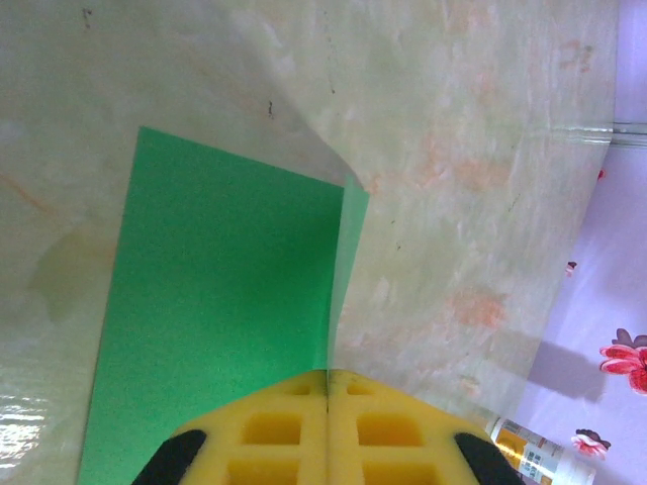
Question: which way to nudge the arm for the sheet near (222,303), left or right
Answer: left

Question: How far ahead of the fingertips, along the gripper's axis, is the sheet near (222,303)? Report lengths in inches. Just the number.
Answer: 1.3

